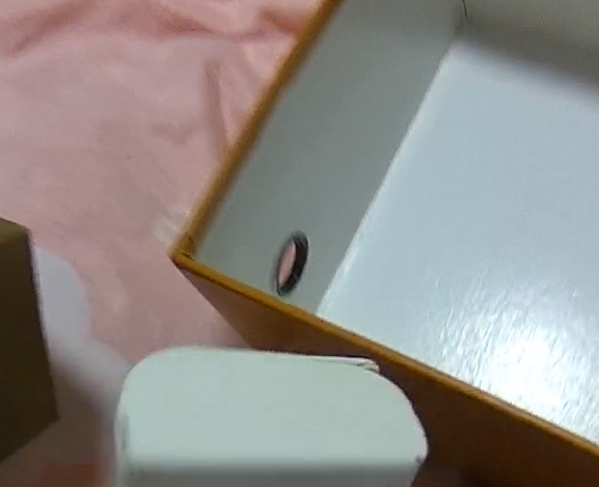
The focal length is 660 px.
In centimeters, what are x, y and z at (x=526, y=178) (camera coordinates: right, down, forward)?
(10.8, -3.4, 31.0)

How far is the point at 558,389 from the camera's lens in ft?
0.85

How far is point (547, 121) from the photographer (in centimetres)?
32.4

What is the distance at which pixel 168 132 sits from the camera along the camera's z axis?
0.28 metres

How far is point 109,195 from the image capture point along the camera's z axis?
0.26m

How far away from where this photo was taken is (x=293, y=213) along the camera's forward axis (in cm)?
25.2

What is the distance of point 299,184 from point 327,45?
0.06 m

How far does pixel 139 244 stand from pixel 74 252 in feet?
0.09

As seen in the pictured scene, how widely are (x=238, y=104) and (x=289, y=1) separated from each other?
0.335 feet

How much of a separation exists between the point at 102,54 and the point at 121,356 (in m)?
0.16

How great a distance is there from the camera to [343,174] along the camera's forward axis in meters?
0.28

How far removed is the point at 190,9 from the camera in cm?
36.6

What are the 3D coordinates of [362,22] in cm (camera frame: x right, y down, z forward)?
(2.7, -9.2, 26.9)

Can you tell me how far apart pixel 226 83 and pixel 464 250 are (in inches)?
5.19

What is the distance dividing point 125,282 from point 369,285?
0.11 metres

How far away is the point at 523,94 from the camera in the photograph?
33.4 cm

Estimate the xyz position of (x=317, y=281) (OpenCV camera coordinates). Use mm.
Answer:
(7, 15, 277)

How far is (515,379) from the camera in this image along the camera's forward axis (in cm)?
26.5
